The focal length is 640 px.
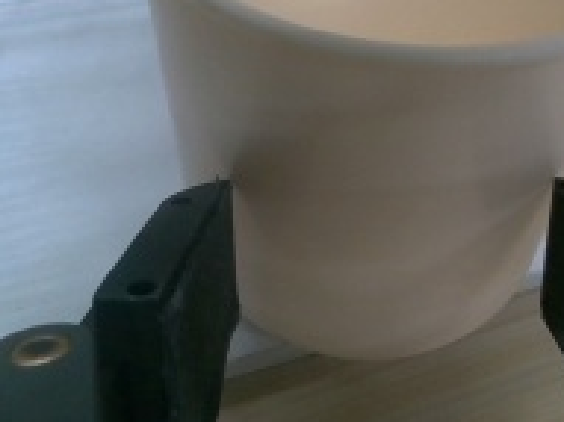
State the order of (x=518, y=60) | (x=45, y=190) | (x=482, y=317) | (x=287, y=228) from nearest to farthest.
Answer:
(x=518, y=60)
(x=287, y=228)
(x=482, y=317)
(x=45, y=190)

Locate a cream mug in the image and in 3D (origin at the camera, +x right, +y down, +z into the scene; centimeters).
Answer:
(400, 131), at (1.5, -1.0, 7.8)

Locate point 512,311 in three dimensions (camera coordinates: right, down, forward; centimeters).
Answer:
(6.2, 2.7, 16.9)

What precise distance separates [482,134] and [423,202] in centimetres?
1.4

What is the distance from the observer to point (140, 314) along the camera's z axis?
71mm

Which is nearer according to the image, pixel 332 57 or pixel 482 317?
pixel 332 57

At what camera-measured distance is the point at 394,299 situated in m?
0.11

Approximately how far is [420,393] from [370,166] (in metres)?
0.09

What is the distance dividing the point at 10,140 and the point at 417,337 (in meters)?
0.13

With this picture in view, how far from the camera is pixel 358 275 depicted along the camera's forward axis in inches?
4.13

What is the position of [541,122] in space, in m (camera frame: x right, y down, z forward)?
(0.034, -0.012, 0.081)

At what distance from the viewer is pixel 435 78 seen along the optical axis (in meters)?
0.07

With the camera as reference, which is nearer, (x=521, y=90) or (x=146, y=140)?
(x=521, y=90)

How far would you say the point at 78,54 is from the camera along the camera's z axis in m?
0.21

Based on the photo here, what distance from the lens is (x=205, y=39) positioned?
8.1 cm

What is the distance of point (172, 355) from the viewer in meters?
0.07

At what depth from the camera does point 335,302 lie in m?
0.12
